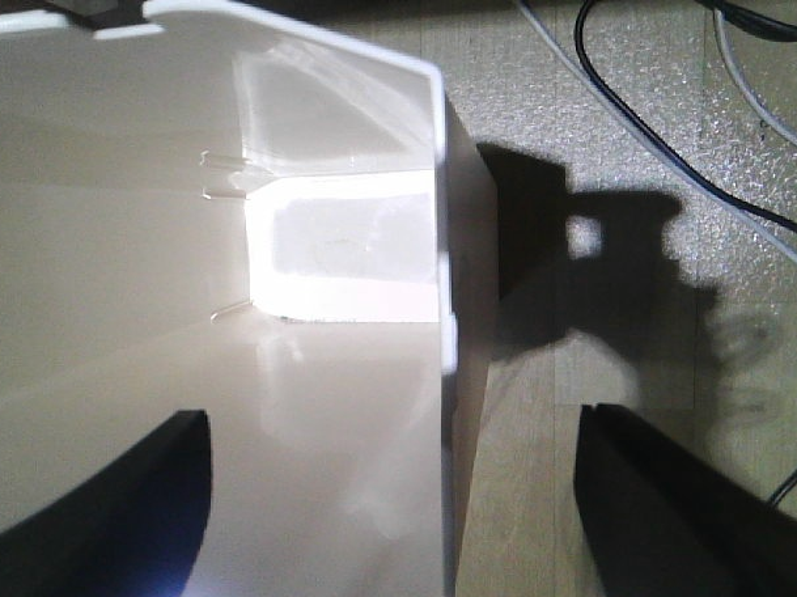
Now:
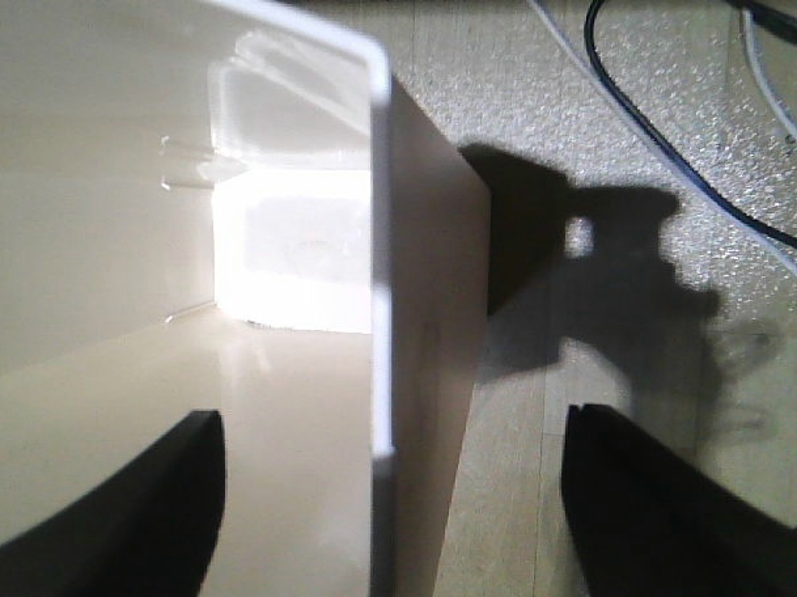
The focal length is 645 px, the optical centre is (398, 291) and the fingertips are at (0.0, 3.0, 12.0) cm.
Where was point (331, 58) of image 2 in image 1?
[388, 76]
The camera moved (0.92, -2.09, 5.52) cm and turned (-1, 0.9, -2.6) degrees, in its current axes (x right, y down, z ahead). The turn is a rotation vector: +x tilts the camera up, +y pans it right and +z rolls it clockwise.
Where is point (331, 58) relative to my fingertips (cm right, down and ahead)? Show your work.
Match in image 1: (388, 76)
Lens distortion: small
Without the rotation = (388, 76) rotated by (1, -0.9, 2.6) degrees = (388, 63)
Parallax in x = 388 − 331 = 57 px
Pixels from centre = 388 − 398 = -10 px
Depth = (focal length × move right − pixels from centre × move ahead) ÷ parallax = (645 × 0.92 − (-10) × 5.52) ÷ 57 = (593.4 − (-55.2)) ÷ 57 = 648.6 ÷ 57 = 11.4 cm
Right of the camera = (x − centre x) × depth ÷ focal length = (331 − 398) × 11.4 ÷ 645 = -1.2 cm
Down from the camera = (y − centre y) × depth ÷ focal length = (58 − 291) × 11.4 ÷ 645 = -4.1 cm
Offset = (right, down, depth) − fingertips = (-1.2, -4.1, 11.4) − (0.0, 3.0, 12.0) = (-1.2, -7.1, -0.6) cm
If I closed now, would that point be between the fingertips? no
